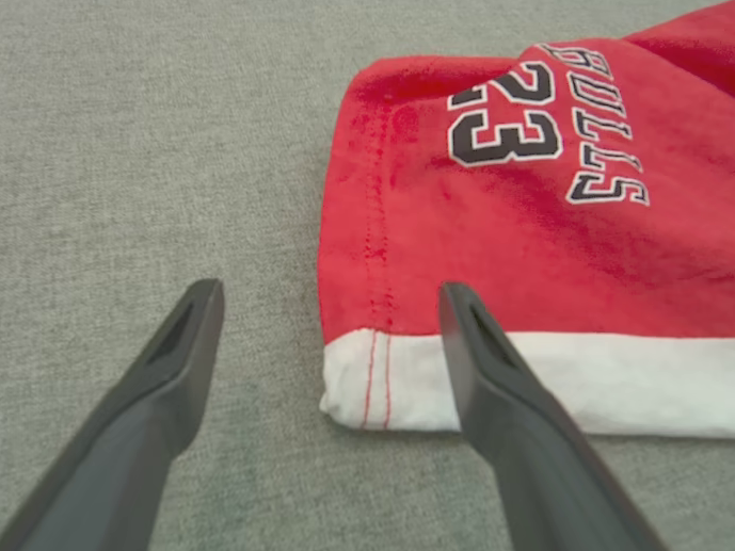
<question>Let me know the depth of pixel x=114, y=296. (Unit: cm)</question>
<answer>13.6 centimeters</answer>
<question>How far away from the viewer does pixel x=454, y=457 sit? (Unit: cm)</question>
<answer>12.9 centimeters</answer>
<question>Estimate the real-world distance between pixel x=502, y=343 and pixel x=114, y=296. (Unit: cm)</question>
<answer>10.3 centimeters</answer>
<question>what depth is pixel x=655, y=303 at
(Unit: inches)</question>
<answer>5.9 inches</answer>
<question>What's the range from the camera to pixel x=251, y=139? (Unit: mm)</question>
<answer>182 millimeters</answer>
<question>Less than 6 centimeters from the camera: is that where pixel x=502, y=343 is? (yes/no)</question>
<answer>no</answer>
